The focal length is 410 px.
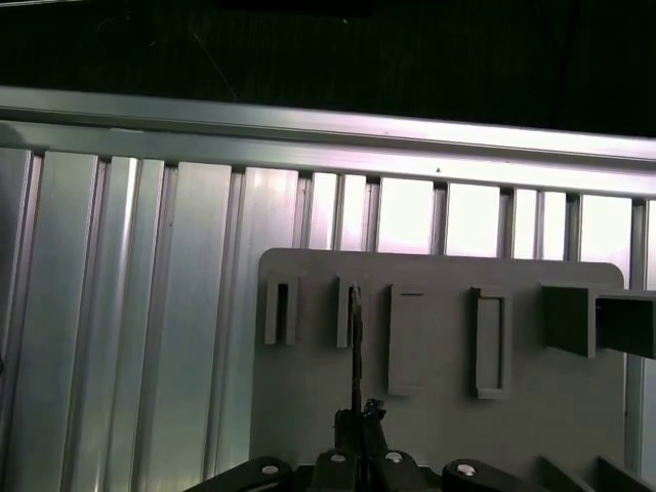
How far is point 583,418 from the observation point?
0.224 meters

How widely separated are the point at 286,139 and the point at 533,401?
8.05 inches

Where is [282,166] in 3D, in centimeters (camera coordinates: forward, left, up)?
(23.6, 2.7, 4.9)

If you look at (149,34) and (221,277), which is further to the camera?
(149,34)

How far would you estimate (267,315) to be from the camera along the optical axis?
0.208m

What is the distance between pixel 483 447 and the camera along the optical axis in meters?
0.223

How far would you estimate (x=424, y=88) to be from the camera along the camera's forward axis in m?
1.022

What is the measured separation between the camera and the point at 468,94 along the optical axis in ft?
3.356

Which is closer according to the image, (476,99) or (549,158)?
(549,158)

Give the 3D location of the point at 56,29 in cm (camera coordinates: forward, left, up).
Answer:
(102.2, 69.1, 56.3)

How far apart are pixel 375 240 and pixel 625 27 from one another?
4.080 feet

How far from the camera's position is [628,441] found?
9.08 inches

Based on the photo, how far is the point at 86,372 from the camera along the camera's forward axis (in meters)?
0.228

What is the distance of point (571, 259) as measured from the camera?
23.6 centimetres

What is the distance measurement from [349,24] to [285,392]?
3.437 feet

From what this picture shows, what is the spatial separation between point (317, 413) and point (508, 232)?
0.496 feet

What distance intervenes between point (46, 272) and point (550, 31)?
1.243 meters

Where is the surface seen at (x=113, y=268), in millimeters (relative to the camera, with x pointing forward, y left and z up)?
(230, 123, -10)

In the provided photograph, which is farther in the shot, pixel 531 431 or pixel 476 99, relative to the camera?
pixel 476 99

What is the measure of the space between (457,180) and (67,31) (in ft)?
3.927

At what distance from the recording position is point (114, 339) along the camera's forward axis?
0.228 meters
